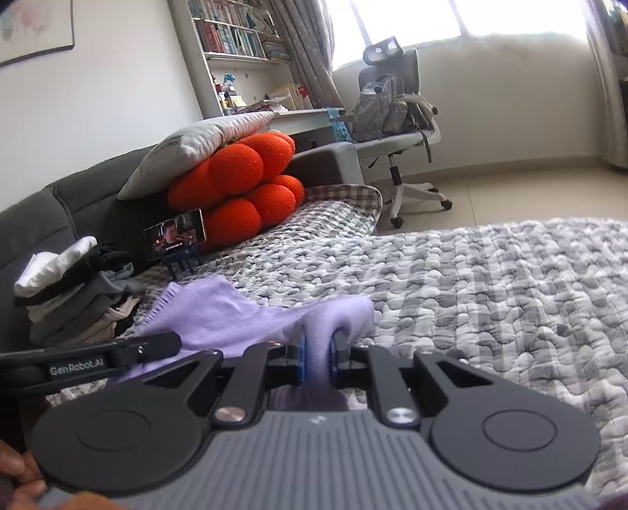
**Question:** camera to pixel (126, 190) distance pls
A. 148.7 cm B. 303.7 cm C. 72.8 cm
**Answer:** C

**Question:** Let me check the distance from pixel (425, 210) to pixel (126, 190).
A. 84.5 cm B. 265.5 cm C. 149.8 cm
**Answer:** C

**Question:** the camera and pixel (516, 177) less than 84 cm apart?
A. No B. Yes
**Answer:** A

